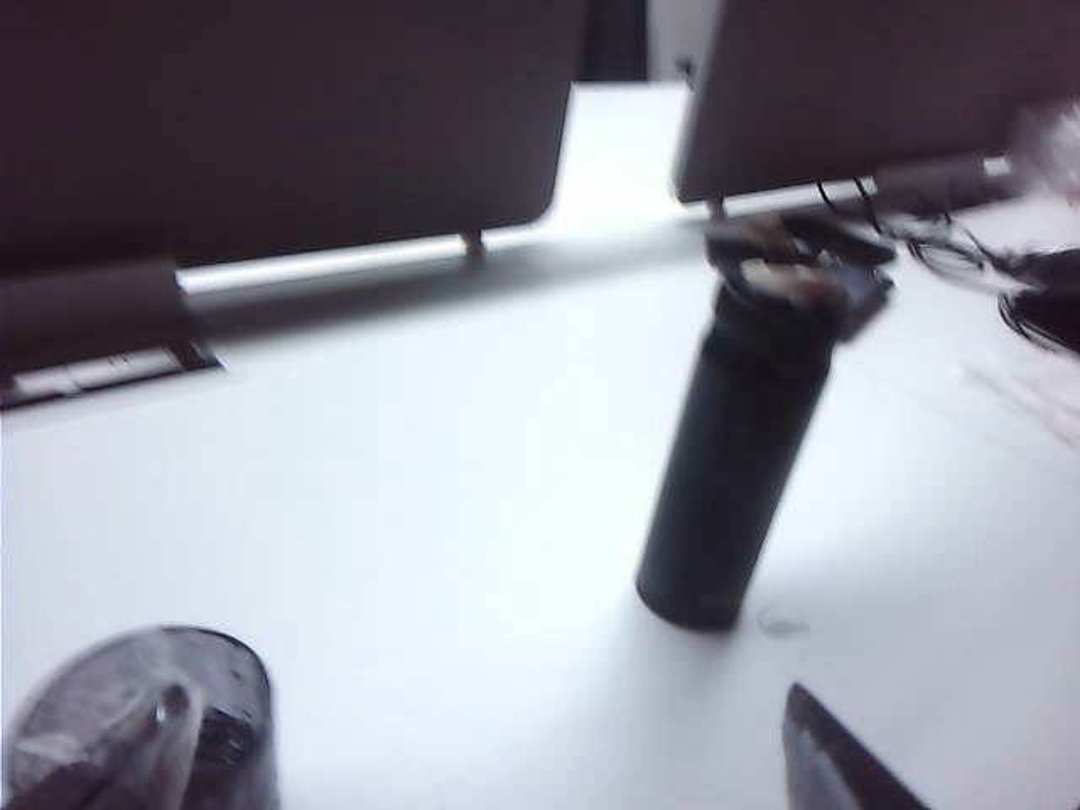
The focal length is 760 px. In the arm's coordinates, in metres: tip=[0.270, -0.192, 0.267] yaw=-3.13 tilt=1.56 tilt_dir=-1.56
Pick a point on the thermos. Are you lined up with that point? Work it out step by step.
Thermos: pixel (738, 468)
Spot straight below the gripper: below the picture
Offset right in the picture ~ 0.109 m
Offset up in the picture ~ 0.254 m
Picture right, in the arm's axes = (cos(yaw), sin(yaw)) = (cos(-3.13), sin(-3.13)) = (-1.000, -0.012)
Picture up, in the arm's axes = (-sin(yaw), cos(yaw)) = (0.012, -1.000)
Move = offset right * picture right + offset up * picture up = 0.109 * (-1.000, -0.012) + 0.254 * (0.012, -1.000) = (-0.106, -0.255) m
Target = tip + move = (0.270, -0.192) + (-0.106, -0.255) = (0.164, -0.447) m
Length of the move = sqrt((-0.106)**2 + (-0.255)**2) = 0.276 m
Lined up (within 0.02 m)? 0.276 >= 0.02, so no
